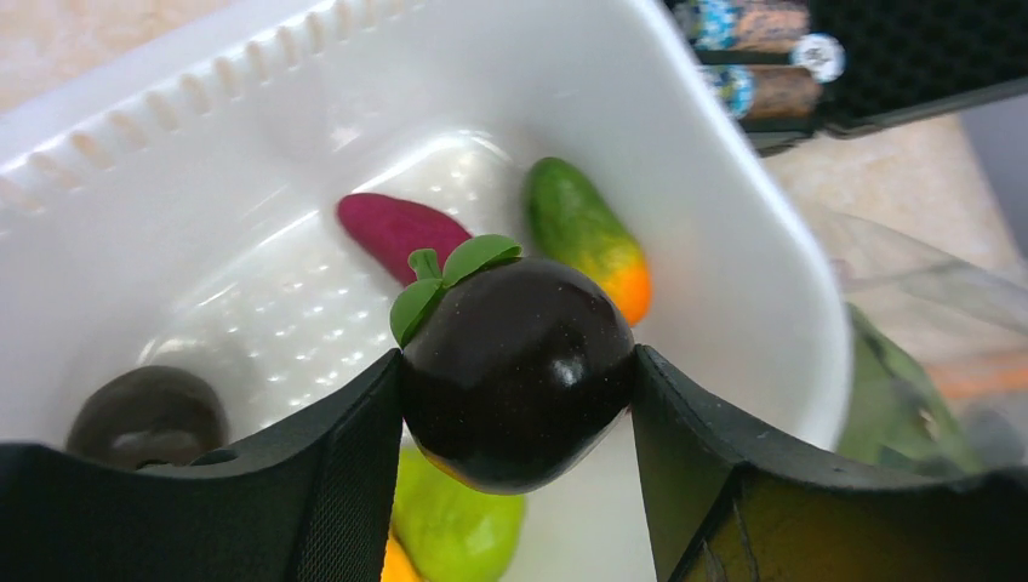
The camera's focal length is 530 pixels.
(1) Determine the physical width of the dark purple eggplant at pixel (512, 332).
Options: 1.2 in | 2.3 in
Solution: 2.3 in
